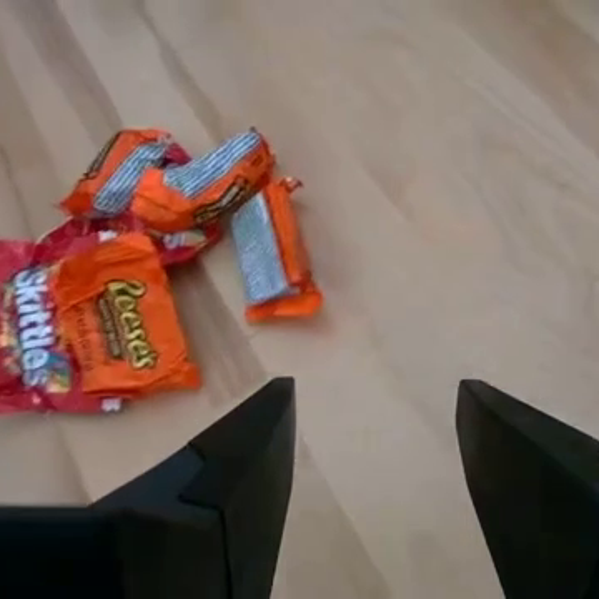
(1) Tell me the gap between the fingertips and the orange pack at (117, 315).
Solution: Approximately 16.7 cm
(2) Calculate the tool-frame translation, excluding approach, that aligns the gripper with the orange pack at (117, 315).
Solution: Left: 10.6 cm / down: 3.3 cm
